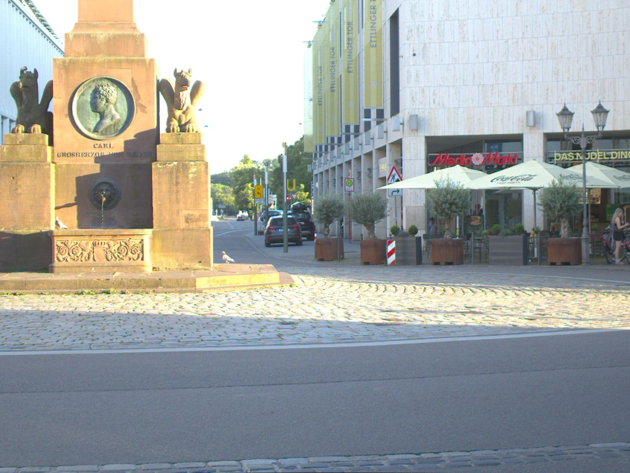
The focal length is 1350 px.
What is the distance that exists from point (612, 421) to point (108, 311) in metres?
9.29

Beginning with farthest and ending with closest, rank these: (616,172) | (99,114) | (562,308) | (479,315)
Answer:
(616,172)
(99,114)
(562,308)
(479,315)

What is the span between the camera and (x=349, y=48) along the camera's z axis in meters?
75.1

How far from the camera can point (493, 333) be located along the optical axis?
1573 centimetres

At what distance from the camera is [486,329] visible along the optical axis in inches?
635

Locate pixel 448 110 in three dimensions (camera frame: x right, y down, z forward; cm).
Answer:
(492, -461, 4959)

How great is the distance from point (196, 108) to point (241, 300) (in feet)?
16.8

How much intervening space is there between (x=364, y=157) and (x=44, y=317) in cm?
5293

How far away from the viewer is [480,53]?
49118 mm

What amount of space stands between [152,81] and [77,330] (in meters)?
8.42

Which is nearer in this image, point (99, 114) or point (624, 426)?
point (624, 426)

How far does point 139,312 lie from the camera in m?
17.7

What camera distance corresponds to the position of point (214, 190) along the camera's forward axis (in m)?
22.7

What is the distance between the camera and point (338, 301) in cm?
2004

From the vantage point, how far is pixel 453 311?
1852cm

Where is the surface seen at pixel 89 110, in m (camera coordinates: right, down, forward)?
(-3.85, -2.13, 23.10)

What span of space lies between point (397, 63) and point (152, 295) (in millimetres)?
36419

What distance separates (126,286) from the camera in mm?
20961

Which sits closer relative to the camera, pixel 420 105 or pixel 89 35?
pixel 89 35

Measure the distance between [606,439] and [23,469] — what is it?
381 cm

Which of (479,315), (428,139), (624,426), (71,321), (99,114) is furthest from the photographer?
(428,139)

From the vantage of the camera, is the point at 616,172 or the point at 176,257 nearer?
the point at 176,257

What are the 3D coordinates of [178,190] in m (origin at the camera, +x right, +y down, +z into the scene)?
(-2.29, -0.77, 22.65)
